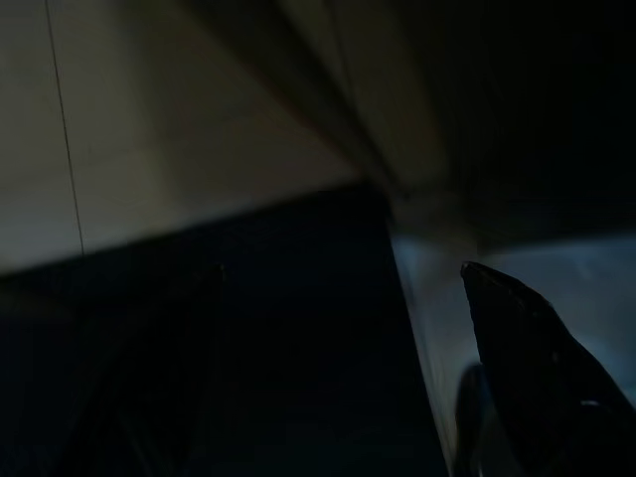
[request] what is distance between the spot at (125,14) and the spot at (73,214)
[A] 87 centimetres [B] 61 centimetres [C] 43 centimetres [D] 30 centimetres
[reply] C
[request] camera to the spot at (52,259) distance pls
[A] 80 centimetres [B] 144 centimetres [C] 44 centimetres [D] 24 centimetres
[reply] A
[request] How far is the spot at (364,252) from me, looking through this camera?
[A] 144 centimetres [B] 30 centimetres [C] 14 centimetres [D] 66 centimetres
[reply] D
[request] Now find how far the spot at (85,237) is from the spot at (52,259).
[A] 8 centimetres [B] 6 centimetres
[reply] A
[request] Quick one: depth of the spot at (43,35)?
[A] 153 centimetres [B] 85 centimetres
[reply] B
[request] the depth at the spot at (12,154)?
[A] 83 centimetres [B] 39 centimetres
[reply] A
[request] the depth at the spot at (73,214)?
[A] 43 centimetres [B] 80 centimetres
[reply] B
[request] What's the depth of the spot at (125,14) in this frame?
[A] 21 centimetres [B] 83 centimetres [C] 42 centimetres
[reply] B
